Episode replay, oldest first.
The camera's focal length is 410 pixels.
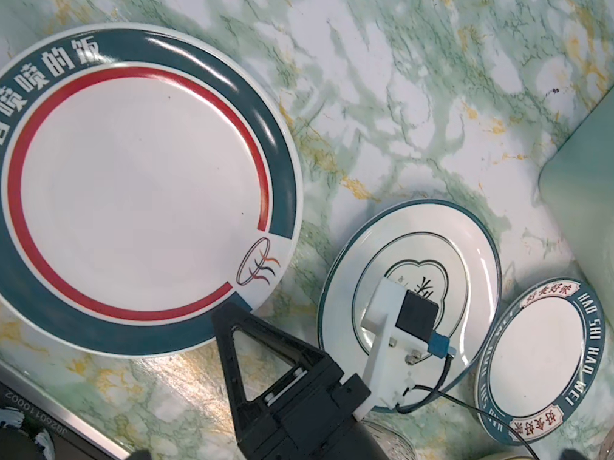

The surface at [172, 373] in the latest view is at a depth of 307 millimetres.
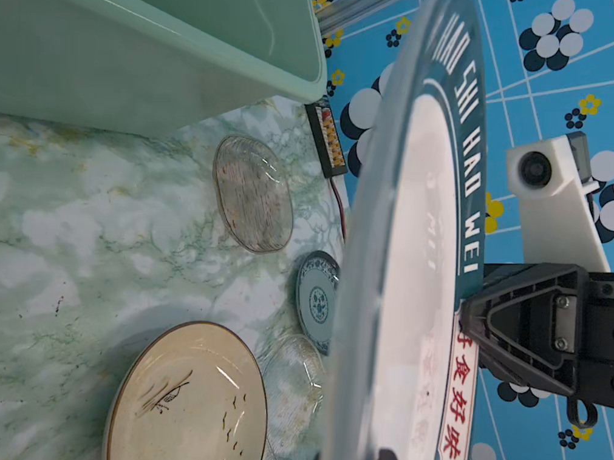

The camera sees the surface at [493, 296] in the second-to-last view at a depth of 363 millimetres.
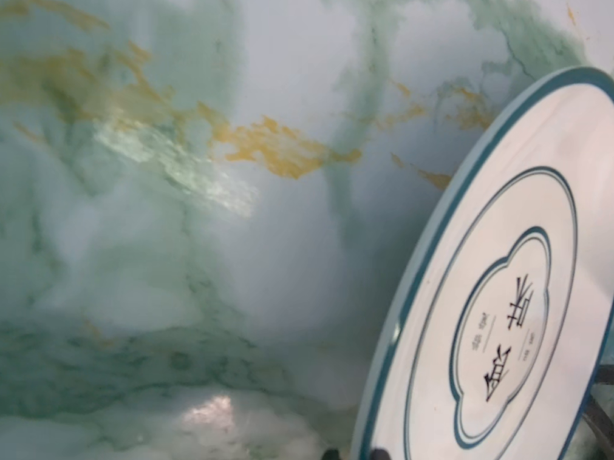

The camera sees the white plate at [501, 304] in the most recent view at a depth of 137 millimetres.
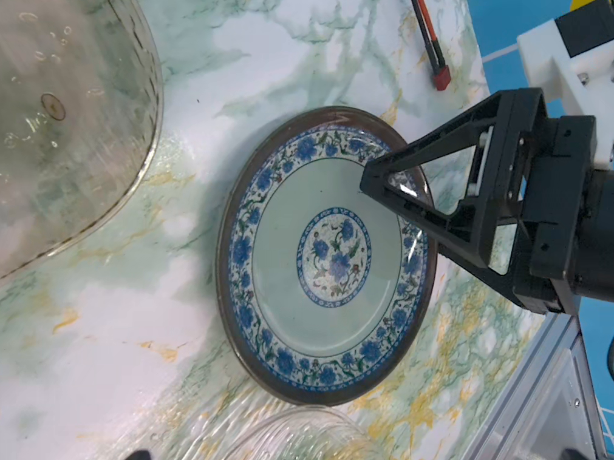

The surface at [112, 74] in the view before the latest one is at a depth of 77 millimetres.
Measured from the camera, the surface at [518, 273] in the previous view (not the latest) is 138 millimetres away.
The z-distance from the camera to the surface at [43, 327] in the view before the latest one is 81 millimetres.
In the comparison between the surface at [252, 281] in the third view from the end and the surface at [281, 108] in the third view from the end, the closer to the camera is the surface at [252, 281] in the third view from the end.
